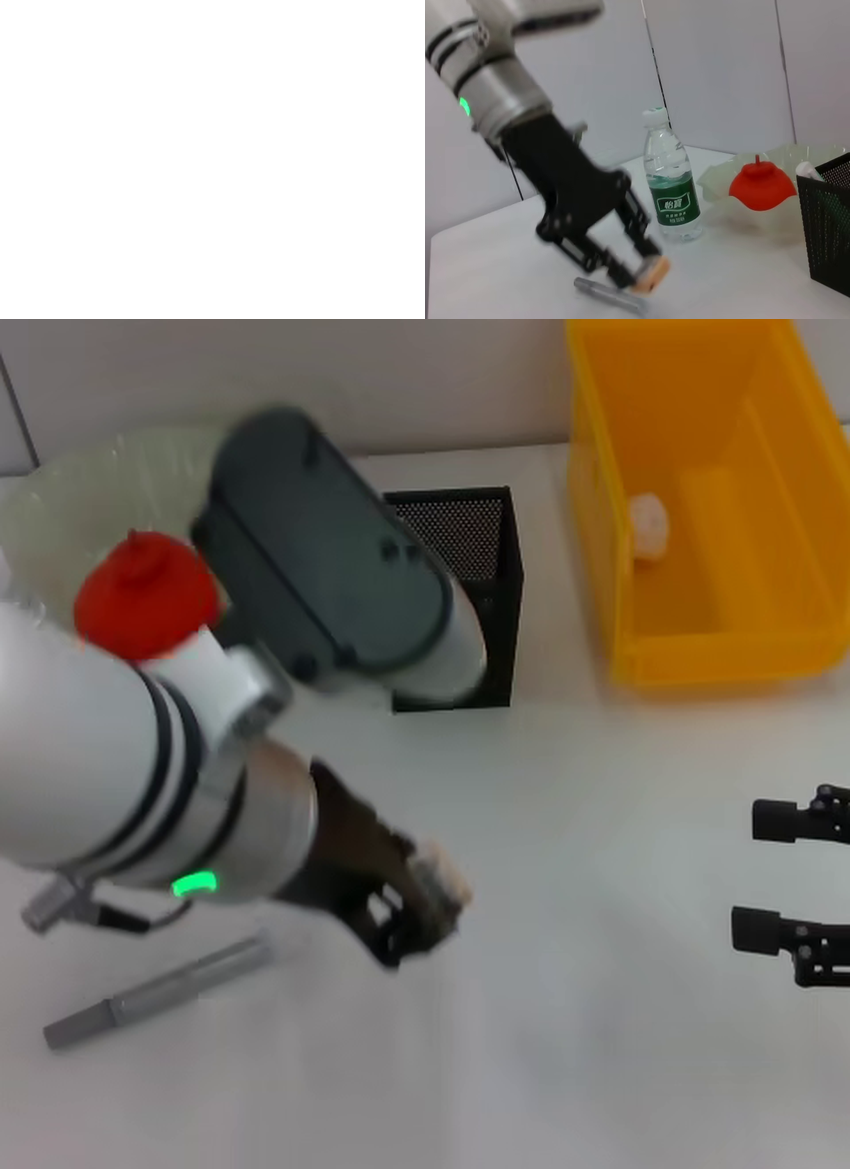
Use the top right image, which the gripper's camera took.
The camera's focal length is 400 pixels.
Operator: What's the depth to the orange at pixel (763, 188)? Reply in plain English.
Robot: Depth: 20.3 inches.
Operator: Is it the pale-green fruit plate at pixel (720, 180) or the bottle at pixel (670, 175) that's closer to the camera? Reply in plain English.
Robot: I'd say the bottle.
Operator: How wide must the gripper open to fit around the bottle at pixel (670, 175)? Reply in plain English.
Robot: 2.3 inches or so.
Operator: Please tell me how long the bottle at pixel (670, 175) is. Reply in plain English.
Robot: Roughly 7.1 inches.
